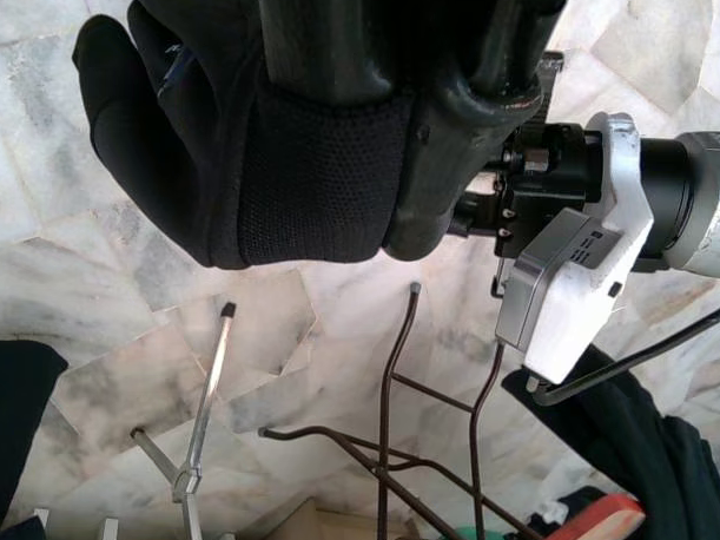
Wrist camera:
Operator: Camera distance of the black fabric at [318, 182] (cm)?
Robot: 7.0 cm.
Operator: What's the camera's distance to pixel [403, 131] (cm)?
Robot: About 6.4 cm.
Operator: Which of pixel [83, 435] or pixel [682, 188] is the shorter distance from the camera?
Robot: Pixel [682, 188] is the nearer one.
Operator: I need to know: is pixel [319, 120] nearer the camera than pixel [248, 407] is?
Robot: yes
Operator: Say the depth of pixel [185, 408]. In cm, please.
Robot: That's 116.4 cm.
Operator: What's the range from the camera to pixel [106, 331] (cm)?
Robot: Close to 98.1 cm.
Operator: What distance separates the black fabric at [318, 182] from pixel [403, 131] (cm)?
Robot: approx 1.5 cm
